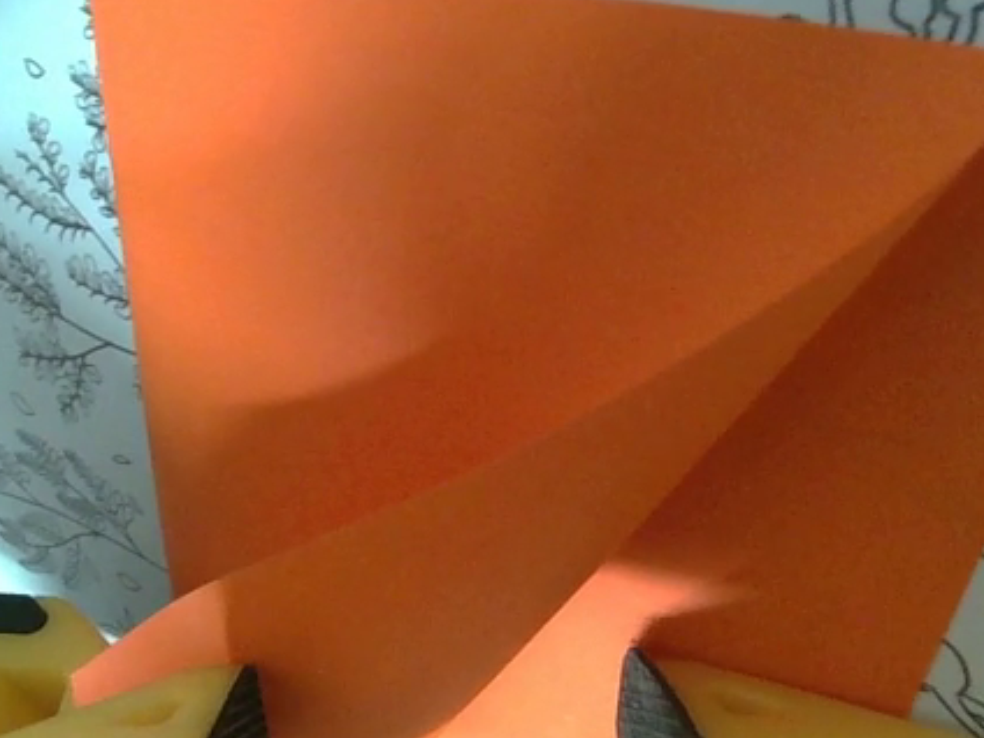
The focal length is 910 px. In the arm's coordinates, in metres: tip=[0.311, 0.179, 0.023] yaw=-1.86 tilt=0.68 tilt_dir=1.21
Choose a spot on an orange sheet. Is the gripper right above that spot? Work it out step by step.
Orange sheet: at (525, 286)
Spot straight below the gripper: (447, 701)
Gap right in the picture: about 0.003 m
Gap up in the picture: about 0.044 m
Picture right, in the arm's axes = (cos(yaw), sin(yaw)) = (cos(-1.86), sin(-1.86)) = (-0.285, -0.958)
Picture up, in the arm's axes = (-sin(yaw), cos(yaw)) = (0.958, -0.285)
Move = gap right * picture right + gap up * picture up = 0.003 * (-0.285, -0.958) + 0.044 * (0.958, -0.285) = (0.041, -0.015) m
Goal = tip + move = (0.311, 0.179) + (0.041, -0.015) = (0.352, 0.164) m
Length of the move = sqrt(0.041^2 + (-0.015)^2) = 0.044 m
Lined up (within 0.02 m)? 0.044 >= 0.02, so no
